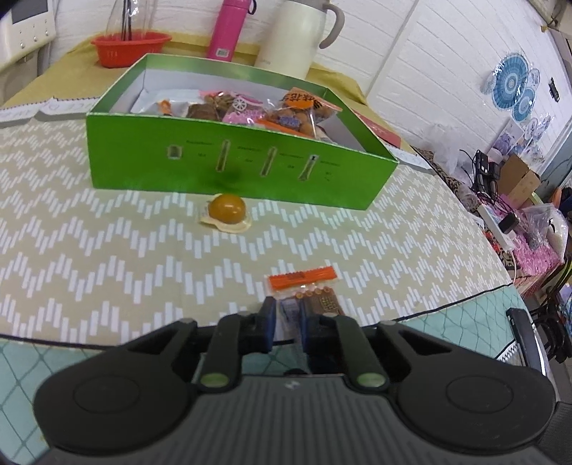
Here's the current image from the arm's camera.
the red basket near (x=131, y=47) distance to camera: 13.0 in.
the pink bottle near (x=228, y=28) distance to camera: 17.5 in.
the round orange snack near (x=226, y=211) camera distance: 7.7 in.
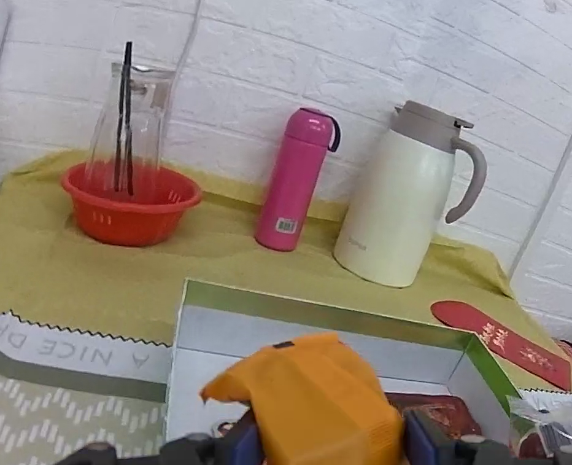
the orange packet near (x=333, y=440) distance to camera: 4.5 in.
the spot at pixel (x=77, y=365) distance to camera: 12.8 in.
the green box near (x=487, y=371) camera distance: 14.8 in.
